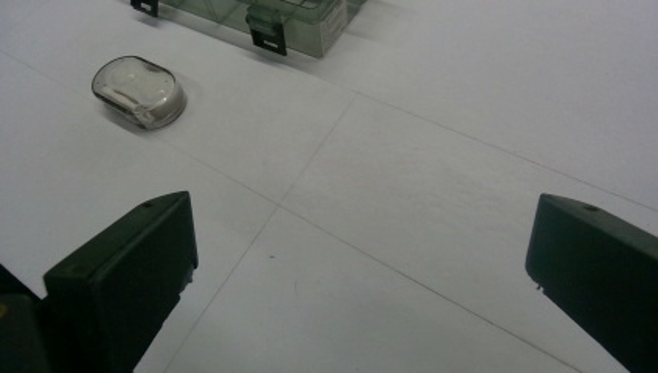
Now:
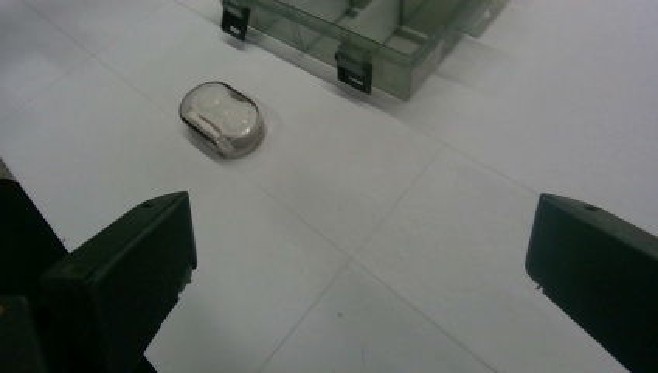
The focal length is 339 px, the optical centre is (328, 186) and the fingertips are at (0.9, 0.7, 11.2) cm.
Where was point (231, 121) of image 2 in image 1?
[148, 92]
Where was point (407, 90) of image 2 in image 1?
[319, 48]
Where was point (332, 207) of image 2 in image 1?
[257, 162]
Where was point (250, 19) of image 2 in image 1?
out of view
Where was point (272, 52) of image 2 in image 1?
[187, 26]
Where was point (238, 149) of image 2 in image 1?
[158, 119]
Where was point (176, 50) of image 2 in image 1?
[84, 31]
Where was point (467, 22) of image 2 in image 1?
out of view
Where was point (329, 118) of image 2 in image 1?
[249, 82]
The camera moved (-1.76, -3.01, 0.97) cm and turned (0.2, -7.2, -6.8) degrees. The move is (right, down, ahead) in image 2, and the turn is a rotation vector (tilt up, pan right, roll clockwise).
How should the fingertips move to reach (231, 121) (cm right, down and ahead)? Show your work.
Match in image 1: (148, 92)
Lens distortion: small
With the camera's turn undone = (148, 92) rotated by (-0.2, 7.2, 6.8) degrees = (211, 81)
Parallax in y = 81 - 121 = -40 px
Pixels from centre = 81 - 186 = -105 px
Depth = (focal length · move down - pixels from centre · move ahead) / parallax = (339 · (-3.01) - (-105) · 0.97) / (-40) = (-1020.39 - (-101.85)) / (-40) = -918.54 / (-40) = 23.0 cm
Right of the camera = (x - centre x) · depth / focal length = (231 - 328) · 23.0 / 339 = -6.6 cm
Down from the camera = (y - centre y) · depth / focal length = (121 - 186) · 23.0 / 339 = -4.4 cm
From the fingertips = (right, down, depth) - fingertips = (-6.6, -4.4, 23.0) - (0.9, 0.7, 11.2) = (-7.5, -5.1, 11.8) cm
Between the fingers? no
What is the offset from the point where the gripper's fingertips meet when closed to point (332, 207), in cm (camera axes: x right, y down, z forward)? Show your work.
Match in image 1: (257, 162)
Lens distortion: small
With the camera's turn undone = (257, 162) rotated by (-0.2, 7.2, 6.8) degrees = (304, 158)
Parallax in y = 158 - 207 = -49 px
Pixels from centre = 158 - 186 = -28 px
Depth = (focal length · move down - pixels from centre · move ahead) / parallax = (339 · (-3.01) - (-28) · 0.97) / (-49) = (-1020.39 - (-27.16)) / (-49) = -993.23 / (-49) = 20.3 cm
Right of the camera = (x - centre x) · depth / focal length = (332 - 328) · 20.3 / 339 = 0.2 cm
Down from the camera = (y - centre y) · depth / focal length = (207 - 186) · 20.3 / 339 = 1.3 cm
From the fingertips = (right, down, depth) - fingertips = (0.2, 1.3, 20.3) - (0.9, 0.7, 11.2) = (-0.7, 0.6, 9.1) cm
Between the fingers? no
